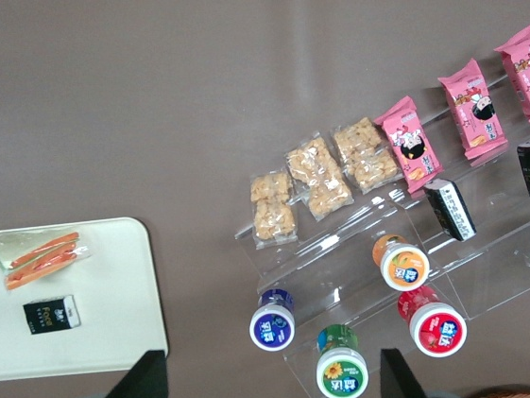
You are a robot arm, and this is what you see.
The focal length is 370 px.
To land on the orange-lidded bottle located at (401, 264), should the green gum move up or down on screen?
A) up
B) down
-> A
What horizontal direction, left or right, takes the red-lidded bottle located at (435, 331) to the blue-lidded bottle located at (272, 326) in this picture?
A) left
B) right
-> A
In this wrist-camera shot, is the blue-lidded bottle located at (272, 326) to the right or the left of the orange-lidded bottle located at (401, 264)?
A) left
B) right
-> A
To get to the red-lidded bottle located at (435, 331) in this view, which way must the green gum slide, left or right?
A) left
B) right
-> B
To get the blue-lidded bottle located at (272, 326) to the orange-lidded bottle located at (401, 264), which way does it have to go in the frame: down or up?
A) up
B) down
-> A
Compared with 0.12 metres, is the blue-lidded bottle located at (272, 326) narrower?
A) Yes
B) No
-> A
